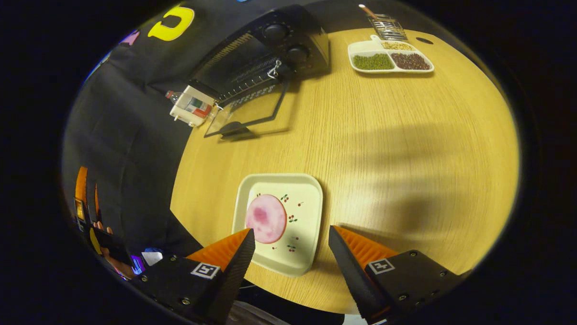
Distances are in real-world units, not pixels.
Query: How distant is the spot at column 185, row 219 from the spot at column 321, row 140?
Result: Around 485 millimeters, point to point.
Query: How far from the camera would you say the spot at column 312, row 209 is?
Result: 186 millimeters or so.
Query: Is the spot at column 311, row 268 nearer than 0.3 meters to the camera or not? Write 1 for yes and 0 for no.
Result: 1
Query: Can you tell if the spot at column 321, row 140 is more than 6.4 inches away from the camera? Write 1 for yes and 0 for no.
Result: 1
